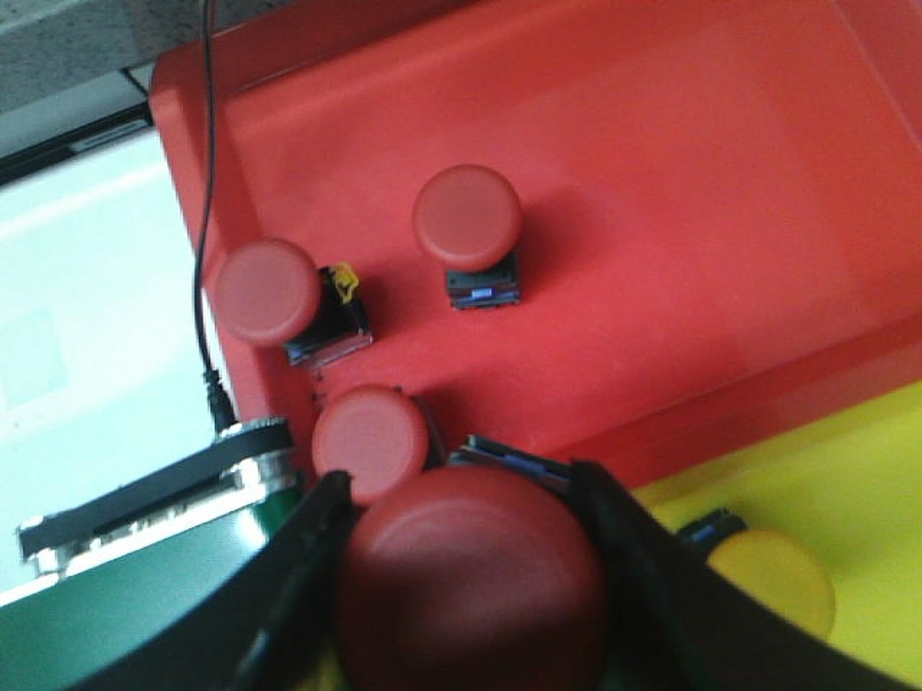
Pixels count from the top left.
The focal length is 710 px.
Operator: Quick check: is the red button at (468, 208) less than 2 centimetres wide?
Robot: no
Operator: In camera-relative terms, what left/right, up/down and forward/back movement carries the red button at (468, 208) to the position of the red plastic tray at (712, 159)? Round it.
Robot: right: 11 centimetres, up: 3 centimetres, forward: 7 centimetres
